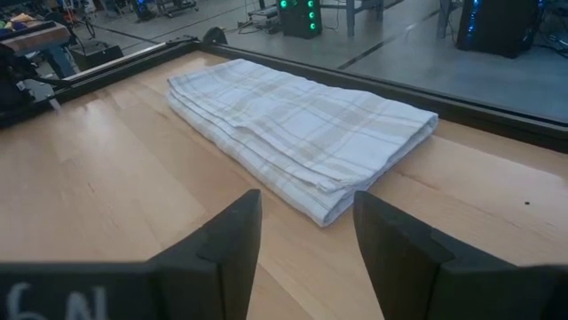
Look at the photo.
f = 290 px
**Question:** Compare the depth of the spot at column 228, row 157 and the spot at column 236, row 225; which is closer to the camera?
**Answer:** the spot at column 236, row 225

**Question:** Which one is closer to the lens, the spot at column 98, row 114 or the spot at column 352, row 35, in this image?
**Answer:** the spot at column 98, row 114

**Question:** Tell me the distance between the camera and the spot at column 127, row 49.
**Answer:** around 3.86 m

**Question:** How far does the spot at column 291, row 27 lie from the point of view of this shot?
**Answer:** around 3.57 m

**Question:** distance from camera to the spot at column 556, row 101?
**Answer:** around 1.76 m

